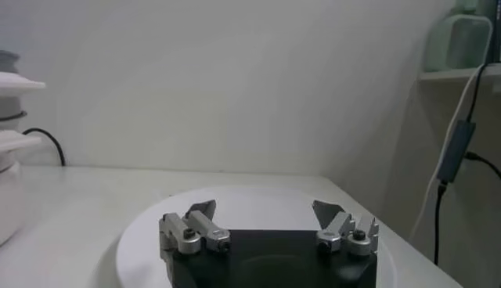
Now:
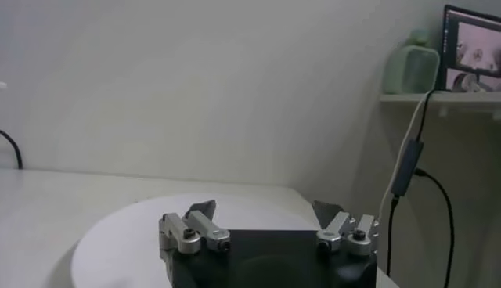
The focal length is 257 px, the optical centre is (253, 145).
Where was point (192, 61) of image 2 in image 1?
[218, 50]
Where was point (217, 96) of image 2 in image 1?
[244, 85]
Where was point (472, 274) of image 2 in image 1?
out of view
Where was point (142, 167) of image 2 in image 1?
[174, 160]
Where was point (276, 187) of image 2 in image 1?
[309, 177]
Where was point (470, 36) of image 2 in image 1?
out of view
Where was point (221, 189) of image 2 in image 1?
[251, 181]
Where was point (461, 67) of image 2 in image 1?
out of view
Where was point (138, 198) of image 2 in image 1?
[172, 191]
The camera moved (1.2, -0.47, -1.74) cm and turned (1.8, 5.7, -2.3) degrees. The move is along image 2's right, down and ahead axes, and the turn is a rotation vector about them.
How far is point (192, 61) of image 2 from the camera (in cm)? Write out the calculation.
Match in image 1: (218, 50)
Lens distortion: small
Without the rotation = (218, 50) rotated by (-1.8, -5.7, 2.3) degrees = (196, 56)
Disparity in y = 56 − 61 = -5 px, too small to triangulate
Depth by eye ≈ 58.2 cm
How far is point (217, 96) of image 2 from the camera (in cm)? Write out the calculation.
Match in image 1: (244, 85)
Lens distortion: small
Without the rotation = (244, 85) rotated by (-1.8, -5.7, 2.3) degrees = (221, 92)
Disparity in x = 221 − 217 = 4 px, too small to triangulate
Depth by eye ≈ 60.9 cm
